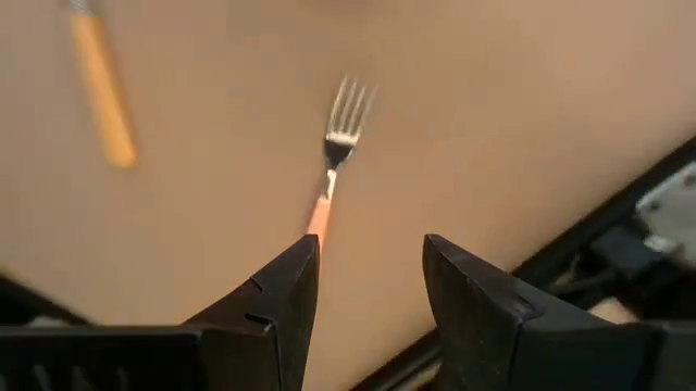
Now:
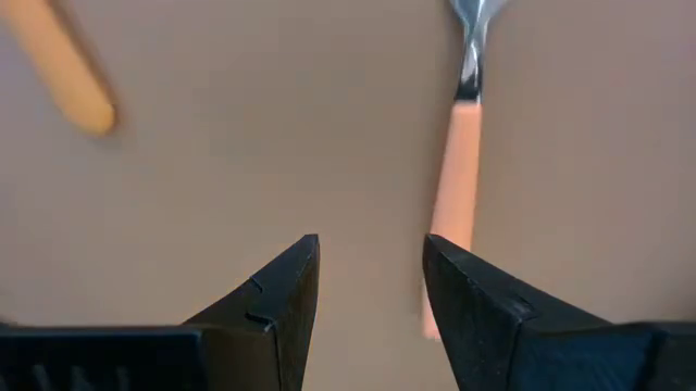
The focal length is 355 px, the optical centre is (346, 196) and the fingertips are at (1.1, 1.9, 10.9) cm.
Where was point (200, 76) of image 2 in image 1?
[195, 150]
